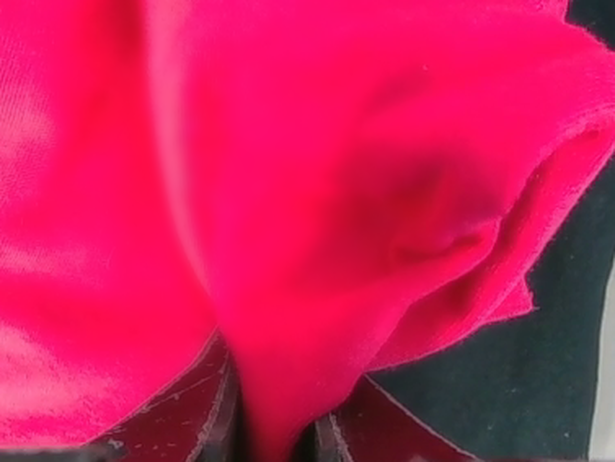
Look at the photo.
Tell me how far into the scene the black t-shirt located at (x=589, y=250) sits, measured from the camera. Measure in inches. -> 7.3 inches
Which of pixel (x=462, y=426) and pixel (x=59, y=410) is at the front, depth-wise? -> pixel (x=59, y=410)
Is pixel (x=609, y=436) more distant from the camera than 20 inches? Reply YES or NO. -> NO
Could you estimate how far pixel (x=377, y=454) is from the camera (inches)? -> 2.8 inches
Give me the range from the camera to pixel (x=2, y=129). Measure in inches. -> 5.5 inches
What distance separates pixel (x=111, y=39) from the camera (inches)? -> 5.5 inches
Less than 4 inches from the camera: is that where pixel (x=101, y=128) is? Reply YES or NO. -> NO
